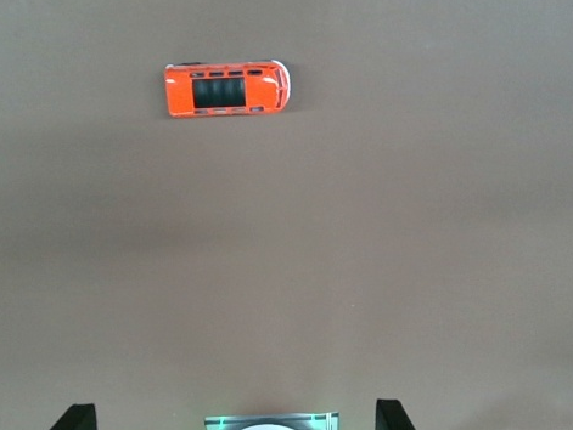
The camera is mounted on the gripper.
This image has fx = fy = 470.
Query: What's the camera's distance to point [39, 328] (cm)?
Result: 59.8 cm
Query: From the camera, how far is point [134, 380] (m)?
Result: 0.635 m
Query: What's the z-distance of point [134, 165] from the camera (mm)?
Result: 525 mm
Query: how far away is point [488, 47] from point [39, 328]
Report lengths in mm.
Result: 628 mm
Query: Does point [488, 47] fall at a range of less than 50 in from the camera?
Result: yes
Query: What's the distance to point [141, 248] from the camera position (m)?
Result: 0.562 m
